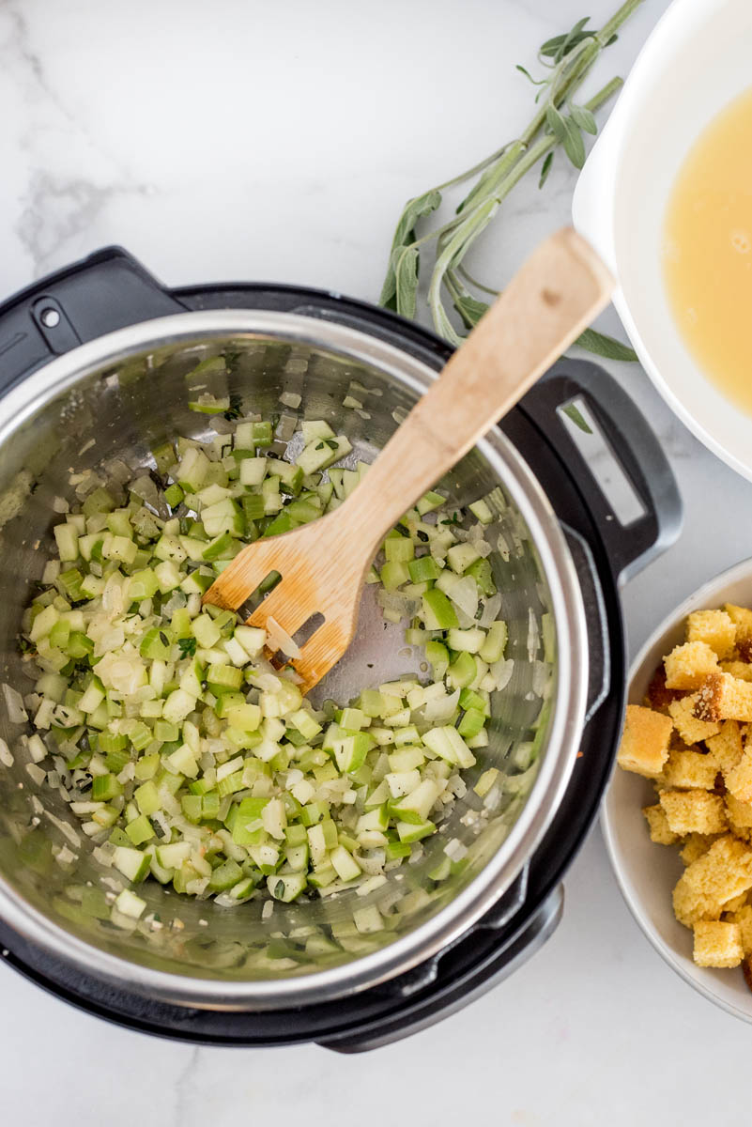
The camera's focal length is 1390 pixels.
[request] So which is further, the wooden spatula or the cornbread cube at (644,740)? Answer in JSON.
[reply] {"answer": "cornbread cube"}
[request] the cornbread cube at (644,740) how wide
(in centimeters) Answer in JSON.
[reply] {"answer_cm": 2.0}
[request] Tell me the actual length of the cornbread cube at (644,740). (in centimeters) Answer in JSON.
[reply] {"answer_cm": 2.8}
